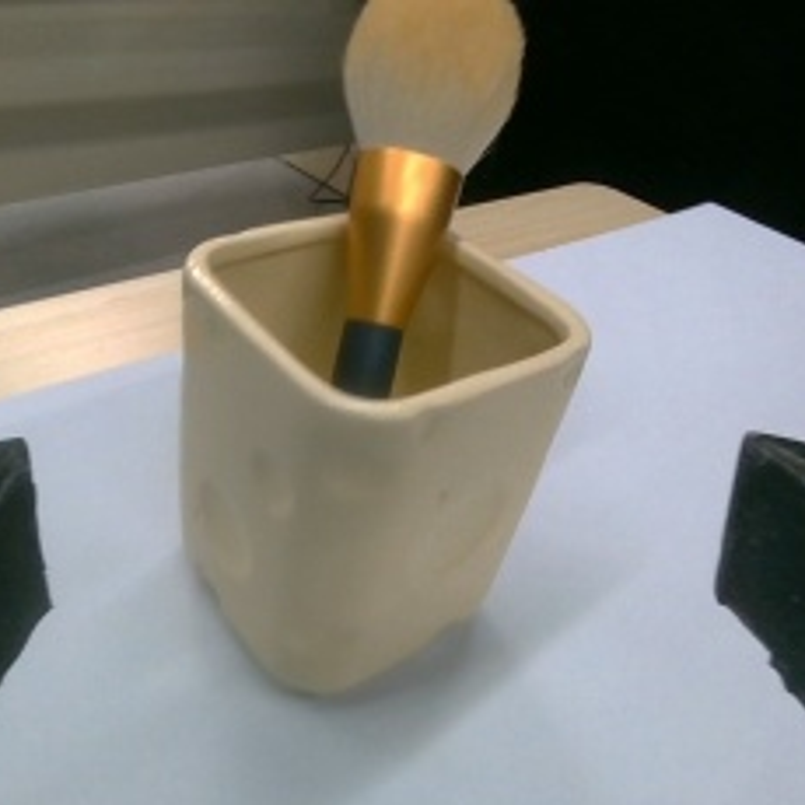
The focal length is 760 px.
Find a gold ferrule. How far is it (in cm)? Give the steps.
Position in the image: (404, 183)
Edges: (375, 323), (413, 153)
Apparent size = sqrt((413 - 375)^2 + (323 - 153)^2) = 174 px
Physical size: about 4.5 cm
Depth = focal length * physical size / apparent size = 760 * 4.5 / 174 = 19.7 cm
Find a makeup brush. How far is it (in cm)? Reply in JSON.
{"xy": [435, 47], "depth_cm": 18.7}
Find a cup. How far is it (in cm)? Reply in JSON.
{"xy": [351, 498], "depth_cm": 16.1}
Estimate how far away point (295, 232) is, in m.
0.208
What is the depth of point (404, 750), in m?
0.209
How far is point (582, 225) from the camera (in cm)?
56.0
